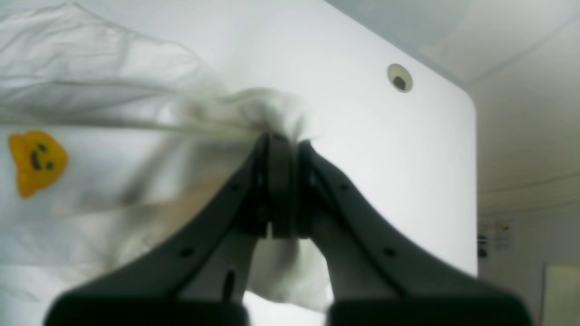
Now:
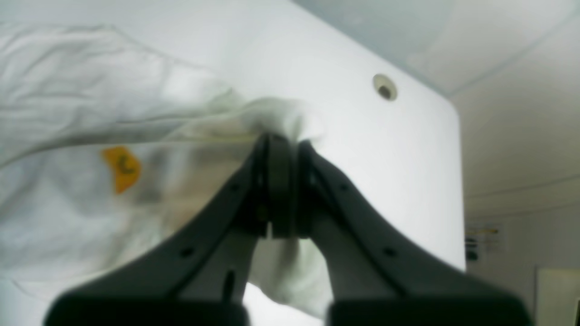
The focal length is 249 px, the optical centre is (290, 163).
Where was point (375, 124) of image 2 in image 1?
[389, 116]
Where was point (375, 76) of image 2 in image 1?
[389, 66]
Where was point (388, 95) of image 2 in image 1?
[402, 86]
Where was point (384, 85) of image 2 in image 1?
[398, 76]
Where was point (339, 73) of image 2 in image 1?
[352, 63]
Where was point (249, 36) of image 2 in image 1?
[260, 24]
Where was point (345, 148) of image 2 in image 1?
[357, 140]
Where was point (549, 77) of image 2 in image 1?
[571, 69]
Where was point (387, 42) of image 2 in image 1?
[402, 31]
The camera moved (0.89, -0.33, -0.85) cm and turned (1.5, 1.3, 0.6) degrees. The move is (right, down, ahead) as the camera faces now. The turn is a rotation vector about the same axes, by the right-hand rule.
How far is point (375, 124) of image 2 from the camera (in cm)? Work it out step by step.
In image 1: (389, 116)
Lens distortion: small
Without the rotation = (389, 116) rotated by (-1.5, -1.3, -0.6) degrees = (382, 122)
Shift in x = 382 - 375 = 7 px, too small to triangulate
Depth ~ 45.9 cm
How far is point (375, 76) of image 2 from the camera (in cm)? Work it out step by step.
In image 1: (389, 66)
Lens distortion: small
Without the rotation = (389, 66) rotated by (-1.5, -1.3, -0.6) degrees = (381, 73)
Shift in x = 381 - 375 = 6 px, too small to triangulate
Depth ~ 50.6 cm
